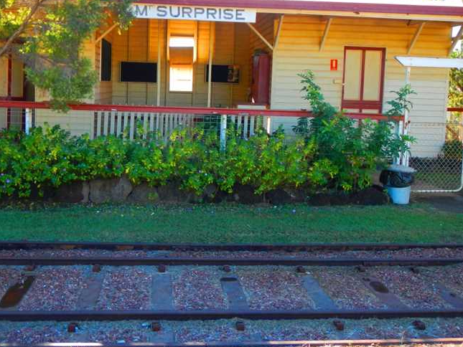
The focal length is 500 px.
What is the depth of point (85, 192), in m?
8.359
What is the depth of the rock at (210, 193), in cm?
844.5
